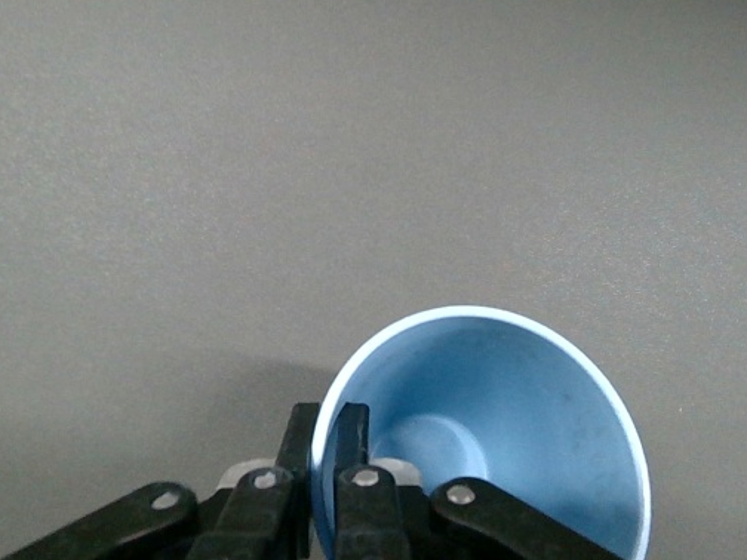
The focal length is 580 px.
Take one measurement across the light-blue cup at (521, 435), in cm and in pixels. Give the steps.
Actual span ≈ 8.2 cm
Edges: (315, 432), (639, 438)
Apparent span = √((639 - 315)² + (438 - 432)²) = 324 px
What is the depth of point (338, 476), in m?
0.12
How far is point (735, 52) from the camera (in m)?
0.28
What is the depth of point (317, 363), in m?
0.24
